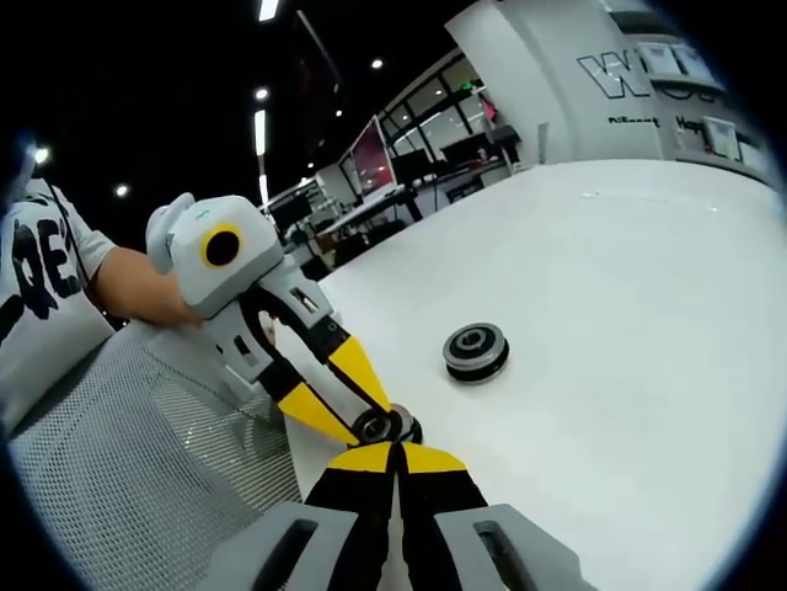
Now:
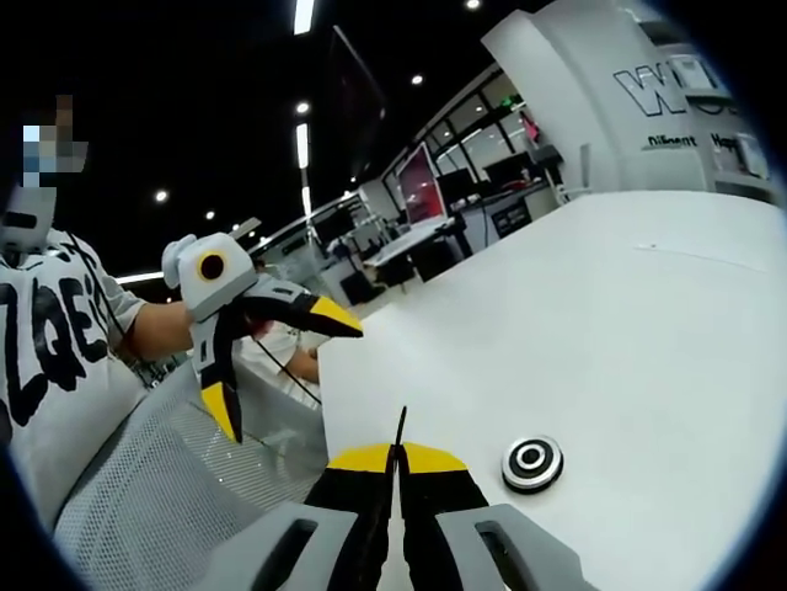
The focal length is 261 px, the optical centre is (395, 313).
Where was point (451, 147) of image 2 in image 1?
[410, 130]
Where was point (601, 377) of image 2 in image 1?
[541, 283]
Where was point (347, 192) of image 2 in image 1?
[304, 179]
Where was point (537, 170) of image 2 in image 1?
[495, 149]
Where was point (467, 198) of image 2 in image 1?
[423, 178]
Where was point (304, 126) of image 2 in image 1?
[262, 112]
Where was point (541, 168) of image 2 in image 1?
[498, 147]
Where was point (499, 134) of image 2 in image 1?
[459, 118]
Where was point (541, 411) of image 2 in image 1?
[482, 315]
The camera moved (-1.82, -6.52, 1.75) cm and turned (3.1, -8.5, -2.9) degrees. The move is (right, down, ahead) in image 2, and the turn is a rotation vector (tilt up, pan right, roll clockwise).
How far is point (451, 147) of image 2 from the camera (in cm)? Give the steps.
In image 1: (410, 130)
Lens distortion: too large to triangulate
Depth ≈ 364.6 cm
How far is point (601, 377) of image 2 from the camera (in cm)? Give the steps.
In image 1: (541, 283)
Lens distortion: too large to triangulate
Depth ≈ 17.2 cm
